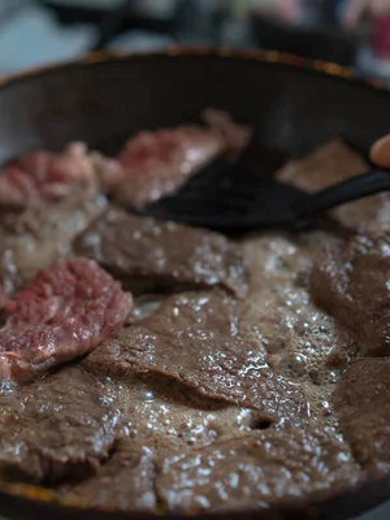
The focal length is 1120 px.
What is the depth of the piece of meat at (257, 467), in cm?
38.6
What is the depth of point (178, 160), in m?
0.54
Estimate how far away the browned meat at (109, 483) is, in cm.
38.8
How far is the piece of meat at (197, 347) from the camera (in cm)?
43.3
